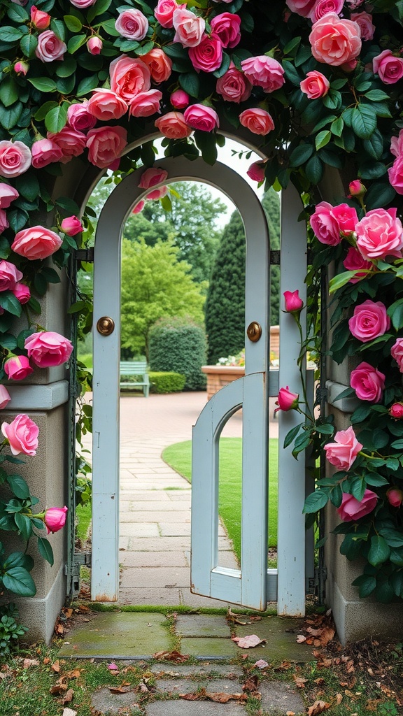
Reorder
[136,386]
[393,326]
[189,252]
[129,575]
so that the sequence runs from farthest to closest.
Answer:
[189,252], [136,386], [129,575], [393,326]

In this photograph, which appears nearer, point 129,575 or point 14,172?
point 14,172

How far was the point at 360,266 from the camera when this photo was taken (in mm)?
2223

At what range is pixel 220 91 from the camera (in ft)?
7.59

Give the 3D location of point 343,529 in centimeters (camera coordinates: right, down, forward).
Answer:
(50, 60, 230)

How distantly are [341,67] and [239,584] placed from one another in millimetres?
1974

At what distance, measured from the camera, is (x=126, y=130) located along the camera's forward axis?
242cm

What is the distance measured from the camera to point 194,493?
9.04 ft

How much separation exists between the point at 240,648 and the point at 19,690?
0.82 meters

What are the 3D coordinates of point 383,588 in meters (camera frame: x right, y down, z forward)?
(0.62, 0.78, 2.22)

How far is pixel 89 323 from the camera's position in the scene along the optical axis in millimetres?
2959

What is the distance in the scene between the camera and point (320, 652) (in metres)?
2.38

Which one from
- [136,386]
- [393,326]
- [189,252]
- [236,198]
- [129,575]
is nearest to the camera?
[393,326]

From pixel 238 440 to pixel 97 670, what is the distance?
6.04 m

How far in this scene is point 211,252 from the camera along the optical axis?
934 inches

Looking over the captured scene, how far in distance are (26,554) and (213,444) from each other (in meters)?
0.86

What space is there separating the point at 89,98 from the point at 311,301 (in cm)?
121

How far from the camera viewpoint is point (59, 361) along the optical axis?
236cm

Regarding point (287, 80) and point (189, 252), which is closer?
point (287, 80)

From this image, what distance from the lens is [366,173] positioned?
2207 mm

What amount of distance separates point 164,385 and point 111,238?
1331cm

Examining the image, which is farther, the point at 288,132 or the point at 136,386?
the point at 136,386

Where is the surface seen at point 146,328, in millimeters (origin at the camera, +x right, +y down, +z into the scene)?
(-1493, -808, 17797)
